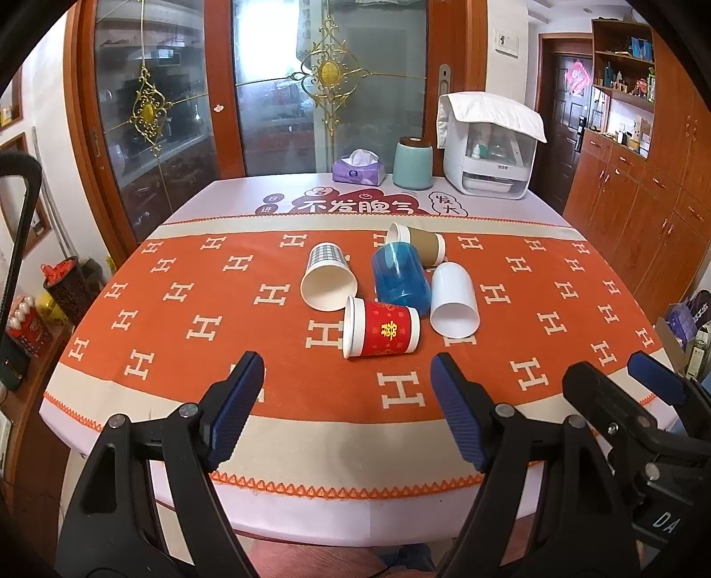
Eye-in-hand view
Judging by depth only, is the checked paper cup @ 328,280 nearer to the viewer than the purple tissue box @ 359,171?
[a] Yes [b] No
a
Which is closer to where the photo was taken from, the brown-sleeved cup @ 420,249 or the white appliance @ 489,151?
[a] the brown-sleeved cup [b] the white appliance
a
Tell which is farther away: the red paper cup @ 383,328 or the teal canister @ 412,162.
[a] the teal canister [b] the red paper cup
a
What's the distance to the white plastic cup @ 454,298 from the camera position?
[a] 44.7 centimetres [b] 30.7 centimetres
b
From the camera, how far is the spot at pixel 183,334?
[a] 160.3 centimetres [b] 33.8 centimetres [c] 73.6 centimetres
b
Tell me which of the spot at pixel 182,353 and the spot at pixel 388,46 sits nearer to the lens.
[a] the spot at pixel 388,46 [b] the spot at pixel 182,353
b
